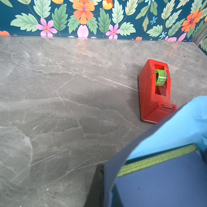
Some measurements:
Question: The thin yellow-green strip at (157,159): still ahead of the fingertips after they advance 10 millimeters in the direction they face?
Answer: Yes.

Question: The thin yellow-green strip at (157,159) sits on which side of the fingers, left or right?
Answer: Right.

